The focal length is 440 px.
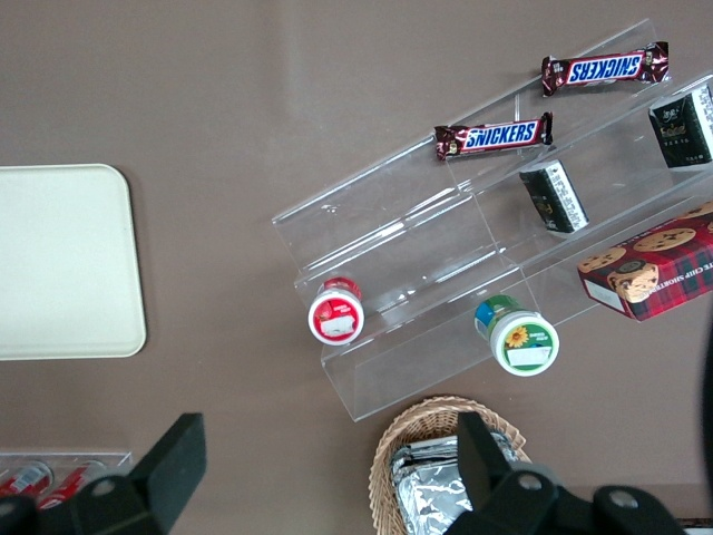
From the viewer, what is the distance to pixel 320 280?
51.3 cm

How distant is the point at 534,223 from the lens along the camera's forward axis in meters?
0.56

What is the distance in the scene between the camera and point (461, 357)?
52.1cm

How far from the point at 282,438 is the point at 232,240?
286 mm

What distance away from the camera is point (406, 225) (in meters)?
0.56

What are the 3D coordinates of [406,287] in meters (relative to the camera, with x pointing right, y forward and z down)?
(0.056, 0.583, 0.030)

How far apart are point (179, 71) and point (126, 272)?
10.33 inches

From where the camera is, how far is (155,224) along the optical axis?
57.0cm

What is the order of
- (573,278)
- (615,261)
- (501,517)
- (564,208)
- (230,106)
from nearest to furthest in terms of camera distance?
1. (501,517)
2. (615,261)
3. (564,208)
4. (573,278)
5. (230,106)

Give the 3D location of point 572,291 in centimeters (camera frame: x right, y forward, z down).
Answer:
(23.3, 49.5, 3.0)

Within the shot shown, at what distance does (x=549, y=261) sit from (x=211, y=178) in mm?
430

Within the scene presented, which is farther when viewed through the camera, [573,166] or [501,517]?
[573,166]

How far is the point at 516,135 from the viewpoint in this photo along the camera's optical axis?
507 millimetres

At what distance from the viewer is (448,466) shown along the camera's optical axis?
53.5 centimetres

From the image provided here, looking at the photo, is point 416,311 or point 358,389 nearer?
point 358,389

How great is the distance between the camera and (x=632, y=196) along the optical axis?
55.2 cm

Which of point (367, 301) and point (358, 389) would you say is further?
point (367, 301)

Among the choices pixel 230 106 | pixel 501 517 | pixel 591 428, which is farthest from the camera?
pixel 591 428

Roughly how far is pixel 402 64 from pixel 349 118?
90mm

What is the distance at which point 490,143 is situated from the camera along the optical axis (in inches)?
20.12

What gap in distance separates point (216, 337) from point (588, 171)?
52.6cm

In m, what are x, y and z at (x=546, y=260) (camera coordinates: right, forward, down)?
(0.219, 0.530, -0.005)

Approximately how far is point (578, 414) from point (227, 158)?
580 mm
